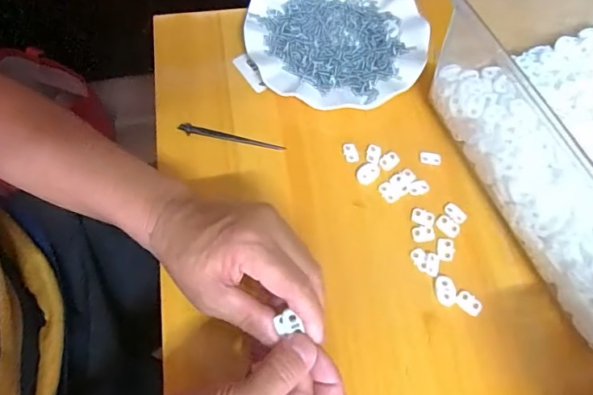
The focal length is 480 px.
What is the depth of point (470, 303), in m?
0.392
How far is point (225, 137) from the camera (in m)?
0.464
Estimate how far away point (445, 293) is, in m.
0.395
